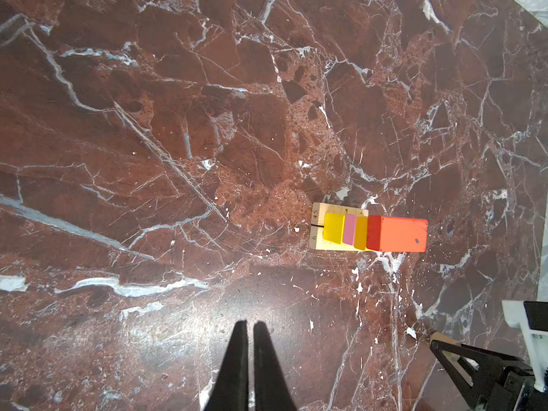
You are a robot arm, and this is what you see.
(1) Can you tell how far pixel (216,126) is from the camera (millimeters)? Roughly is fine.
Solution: 229 mm
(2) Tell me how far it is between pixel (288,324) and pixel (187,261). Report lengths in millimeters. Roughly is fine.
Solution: 141 mm
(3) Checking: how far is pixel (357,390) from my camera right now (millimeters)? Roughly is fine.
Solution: 331 mm
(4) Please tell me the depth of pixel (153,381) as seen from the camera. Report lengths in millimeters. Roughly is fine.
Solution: 212 mm
